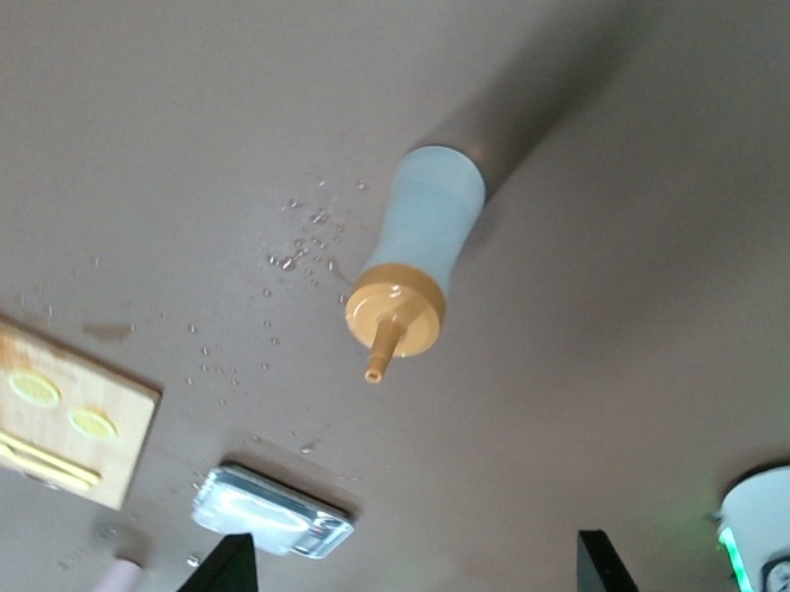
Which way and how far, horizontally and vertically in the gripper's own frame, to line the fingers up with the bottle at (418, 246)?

left: 0.8 cm, up: 9.5 cm

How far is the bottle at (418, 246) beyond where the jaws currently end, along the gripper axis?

15.9 cm

